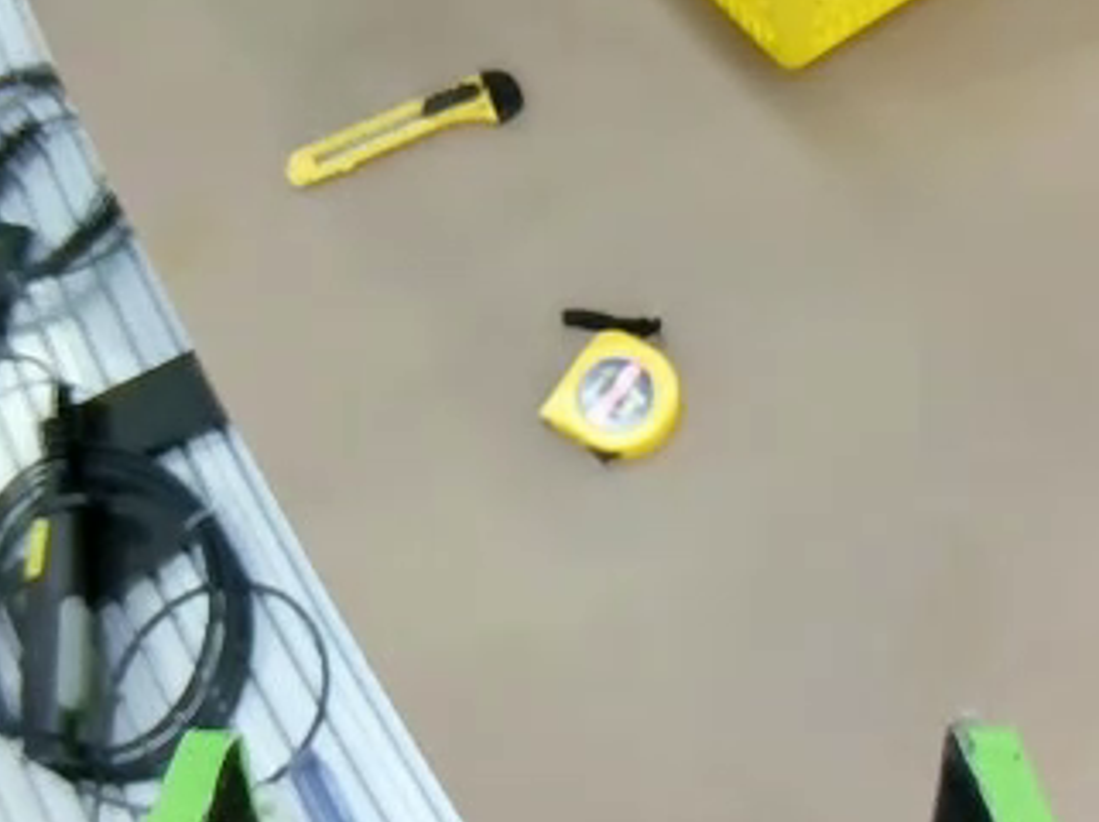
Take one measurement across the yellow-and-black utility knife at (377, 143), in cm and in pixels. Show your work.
True size ≈ 14.4 cm
Opposite edges: (289, 179), (517, 87)
Apparent size = √((517 - 289)² + (179 - 87)²) = 246 px
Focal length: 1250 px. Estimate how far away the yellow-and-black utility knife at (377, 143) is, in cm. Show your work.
Depth = focal length · true size / apparent size = 1250 · 14.4 / 246 = 73.2 cm
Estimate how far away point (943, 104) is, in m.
0.68
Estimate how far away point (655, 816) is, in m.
0.56
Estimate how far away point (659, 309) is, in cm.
65.5
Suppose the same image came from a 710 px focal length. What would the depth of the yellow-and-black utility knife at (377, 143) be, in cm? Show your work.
Depth = focal length · true size / apparent size = 710 · 14.4 / 246 = 41.6 cm
